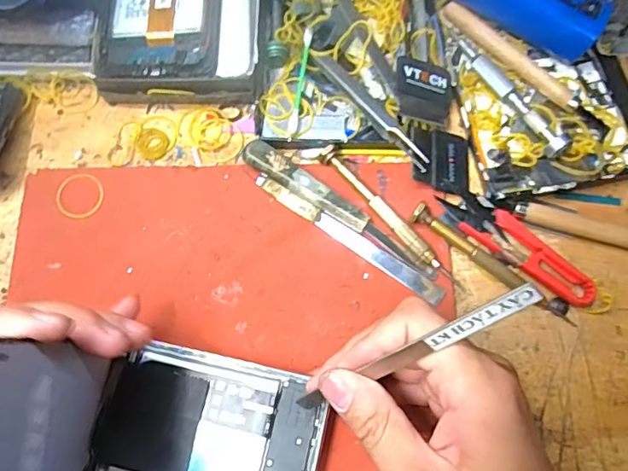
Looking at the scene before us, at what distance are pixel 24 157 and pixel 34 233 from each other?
5.3 cm

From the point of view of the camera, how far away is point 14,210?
0.998ft

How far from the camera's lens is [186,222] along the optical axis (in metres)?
0.30

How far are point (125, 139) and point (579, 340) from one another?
0.30 meters

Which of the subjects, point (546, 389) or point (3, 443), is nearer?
point (3, 443)

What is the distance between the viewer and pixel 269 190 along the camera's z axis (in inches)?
11.80

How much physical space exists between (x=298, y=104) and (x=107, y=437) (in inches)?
8.49

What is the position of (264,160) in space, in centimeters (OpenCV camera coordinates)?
(-2.9, -4.4, 29.3)

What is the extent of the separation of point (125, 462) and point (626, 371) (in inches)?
10.79

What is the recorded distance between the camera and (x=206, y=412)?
254 mm

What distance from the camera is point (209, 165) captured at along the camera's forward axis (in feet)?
1.02

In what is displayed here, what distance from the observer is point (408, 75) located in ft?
0.99

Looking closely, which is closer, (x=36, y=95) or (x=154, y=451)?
(x=154, y=451)

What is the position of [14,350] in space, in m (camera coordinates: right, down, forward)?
(-0.103, 0.039, 0.171)

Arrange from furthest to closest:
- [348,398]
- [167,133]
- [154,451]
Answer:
[167,133] → [154,451] → [348,398]

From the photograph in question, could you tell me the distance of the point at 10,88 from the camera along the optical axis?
312 mm

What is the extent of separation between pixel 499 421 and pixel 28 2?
0.971ft

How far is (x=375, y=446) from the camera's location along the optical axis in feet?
0.70

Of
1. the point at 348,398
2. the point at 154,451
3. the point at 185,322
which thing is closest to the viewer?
the point at 348,398

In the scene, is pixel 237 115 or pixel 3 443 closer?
pixel 3 443

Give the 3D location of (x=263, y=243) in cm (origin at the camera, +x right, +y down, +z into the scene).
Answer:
(-3.0, 0.5, 29.6)

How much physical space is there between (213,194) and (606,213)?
23.9 cm

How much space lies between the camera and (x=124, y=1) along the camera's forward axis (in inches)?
12.01
